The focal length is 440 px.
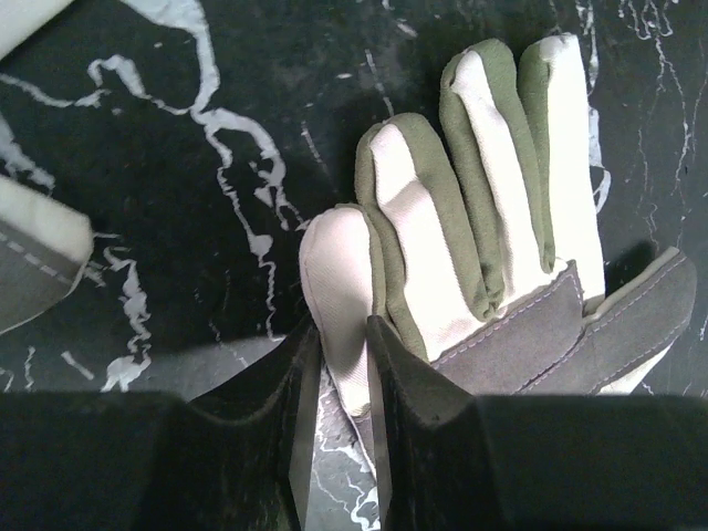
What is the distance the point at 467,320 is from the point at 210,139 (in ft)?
0.361

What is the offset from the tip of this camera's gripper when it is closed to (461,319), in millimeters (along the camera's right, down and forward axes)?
(44, 0, 14)

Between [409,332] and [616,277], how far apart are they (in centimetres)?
12.6

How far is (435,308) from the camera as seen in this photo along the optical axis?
0.156 m

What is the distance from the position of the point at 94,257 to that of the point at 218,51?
0.066m

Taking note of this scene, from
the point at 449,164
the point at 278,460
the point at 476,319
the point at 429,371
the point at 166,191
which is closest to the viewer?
the point at 278,460

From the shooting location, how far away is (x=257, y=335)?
0.145 meters

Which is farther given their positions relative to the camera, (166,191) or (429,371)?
(166,191)

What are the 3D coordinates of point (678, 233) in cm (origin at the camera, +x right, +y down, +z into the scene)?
(17.2, -1.8, 22.1)

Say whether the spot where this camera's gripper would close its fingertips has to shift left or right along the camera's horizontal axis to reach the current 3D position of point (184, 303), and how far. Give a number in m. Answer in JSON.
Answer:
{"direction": "left", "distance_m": 0.049}

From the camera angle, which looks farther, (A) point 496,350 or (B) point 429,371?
(A) point 496,350

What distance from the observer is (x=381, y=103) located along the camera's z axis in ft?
0.455

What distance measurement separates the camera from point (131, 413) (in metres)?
0.033

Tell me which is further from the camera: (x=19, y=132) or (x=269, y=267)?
(x=269, y=267)

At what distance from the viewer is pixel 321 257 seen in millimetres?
131

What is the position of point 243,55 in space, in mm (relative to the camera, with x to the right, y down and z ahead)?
(-28, -59, 119)

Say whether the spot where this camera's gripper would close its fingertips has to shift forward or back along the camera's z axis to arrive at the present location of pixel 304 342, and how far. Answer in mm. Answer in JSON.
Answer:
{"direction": "back", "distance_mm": 36}

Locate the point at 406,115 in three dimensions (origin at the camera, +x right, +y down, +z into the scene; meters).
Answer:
(0.019, -0.048, 0.136)

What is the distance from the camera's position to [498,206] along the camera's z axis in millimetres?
151

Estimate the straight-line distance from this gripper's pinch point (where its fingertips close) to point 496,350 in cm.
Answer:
7.0

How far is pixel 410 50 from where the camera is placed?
13.8cm

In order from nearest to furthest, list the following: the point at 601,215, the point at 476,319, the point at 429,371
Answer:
1. the point at 429,371
2. the point at 476,319
3. the point at 601,215

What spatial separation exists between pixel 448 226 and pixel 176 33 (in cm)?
9.8

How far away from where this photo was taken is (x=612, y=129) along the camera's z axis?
18.2 centimetres

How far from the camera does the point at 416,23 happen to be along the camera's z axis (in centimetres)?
13.6

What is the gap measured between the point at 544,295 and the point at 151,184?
154mm

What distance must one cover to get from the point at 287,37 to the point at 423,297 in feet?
0.303
